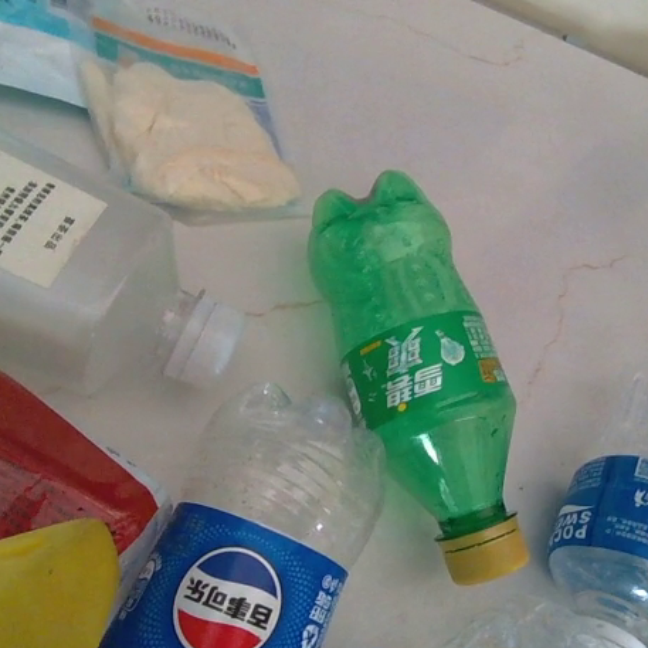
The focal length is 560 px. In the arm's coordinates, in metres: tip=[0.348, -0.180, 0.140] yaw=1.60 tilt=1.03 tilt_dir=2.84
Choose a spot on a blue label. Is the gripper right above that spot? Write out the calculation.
Blue label: at (230, 601)
Spot straight below the gripper: (275, 579)
Offset right in the image ~ -0.011 m
Offset up in the image ~ -0.005 m
Image right, in the arm's axes = (cos(yaw), sin(yaw)) = (cos(1.60), sin(1.60)) = (-0.029, 1.000)
Image up, in the arm's axes = (-sin(yaw), cos(yaw)) = (-1.000, -0.029)
Move = offset right * image right + offset up * image up = -0.011 * (-0.029, 1.000) + (-0.005) * (-1.000, -0.029) = (0.005, -0.011) m
New position = tip + move = (0.348, -0.180) + (0.005, -0.011) = (0.353, -0.191) m
Distance to move = sqrt(0.005**2 + (-0.011)**2) = 0.012 m
Lined up (within 0.02 m)? 0.012 < 0.02, so yes
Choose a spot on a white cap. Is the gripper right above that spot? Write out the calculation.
White cap: at (202, 353)
Spot straight below the gripper: (275, 579)
Offset right in the image ~ -0.026 m
Offset up in the image ~ 0.068 m
Image right, in the arm's axes = (cos(yaw), sin(yaw)) = (cos(1.60), sin(1.60)) = (-0.029, 1.000)
Image up, in the arm's axes = (-sin(yaw), cos(yaw)) = (-1.000, -0.029)
Move = offset right * image right + offset up * image up = -0.026 * (-0.029, 1.000) + 0.068 * (-1.000, -0.029) = (-0.067, -0.028) m
New position = tip + move = (0.348, -0.180) + (-0.067, -0.028) = (0.281, -0.208) m
Distance to move = sqrt((-0.067)**2 + (-0.028)**2) = 0.073 m
Lined up (within 0.02 m)? 0.073 >= 0.02, so no
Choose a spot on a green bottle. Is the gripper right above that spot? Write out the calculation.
Green bottle: at (426, 379)
Spot straight below the gripper: (275, 579)
Offset right in the image ~ 0.047 m
Offset up in the image ~ 0.067 m
Image right, in the arm's axes = (cos(yaw), sin(yaw)) = (cos(1.60), sin(1.60)) = (-0.029, 1.000)
Image up, in the arm's axes = (-sin(yaw), cos(yaw)) = (-1.000, -0.029)
Move = offset right * image right + offset up * image up = 0.047 * (-0.029, 1.000) + 0.067 * (-1.000, -0.029) = (-0.068, 0.045) m
New position = tip + move = (0.348, -0.180) + (-0.068, 0.045) = (0.280, -0.135) m
Distance to move = sqrt((-0.068)**2 + 0.045**2) = 0.082 m
Lined up (within 0.02 m)? 0.082 >= 0.02, so no
